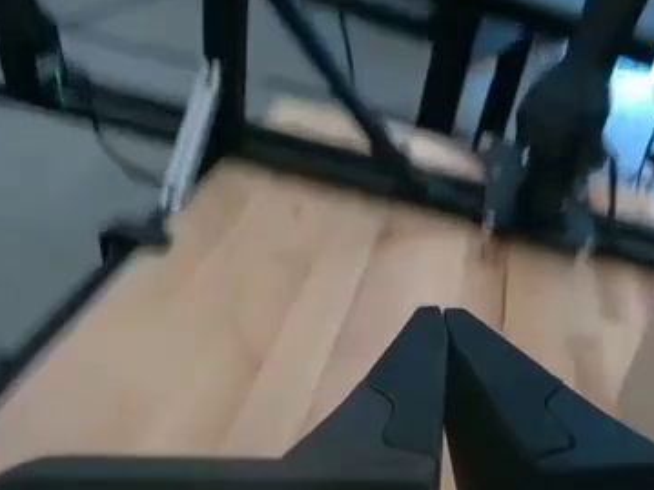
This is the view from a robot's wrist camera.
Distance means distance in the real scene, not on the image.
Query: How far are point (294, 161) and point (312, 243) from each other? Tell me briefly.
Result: About 5.1 inches.
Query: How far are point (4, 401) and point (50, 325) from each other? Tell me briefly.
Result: About 2.7 inches.
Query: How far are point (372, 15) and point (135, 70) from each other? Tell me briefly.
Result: About 71.8 inches.
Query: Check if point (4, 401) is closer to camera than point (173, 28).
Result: Yes.
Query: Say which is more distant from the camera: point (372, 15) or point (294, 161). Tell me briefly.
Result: Point (372, 15) is farther.
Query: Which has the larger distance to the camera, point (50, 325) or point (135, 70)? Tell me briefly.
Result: Point (135, 70).
